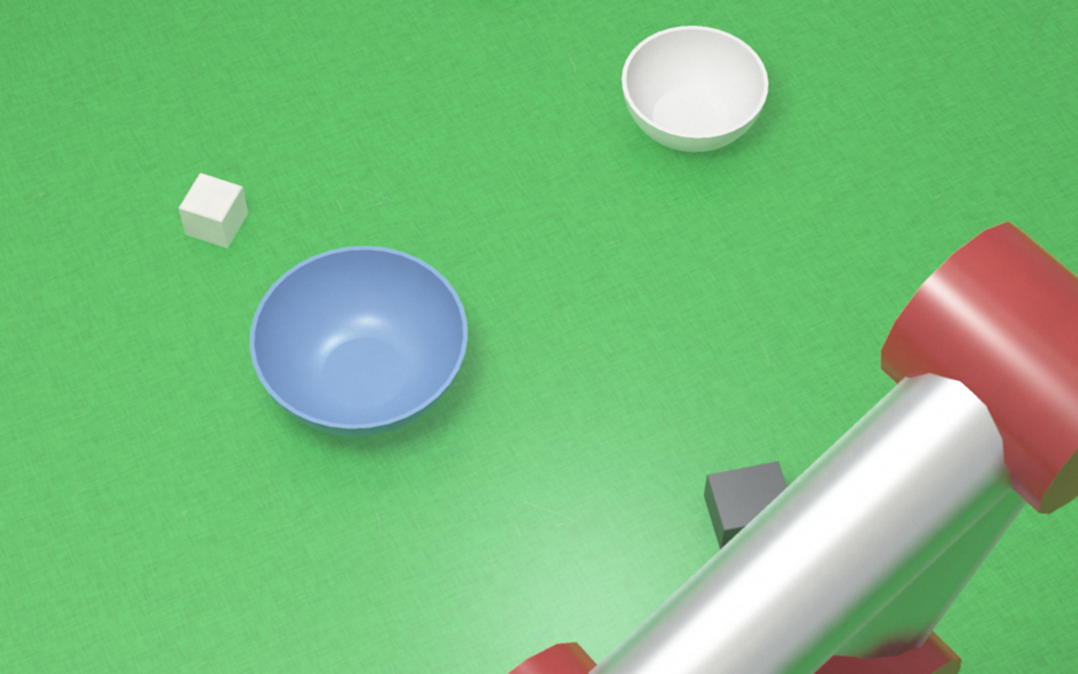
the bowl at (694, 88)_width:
0.1 metres
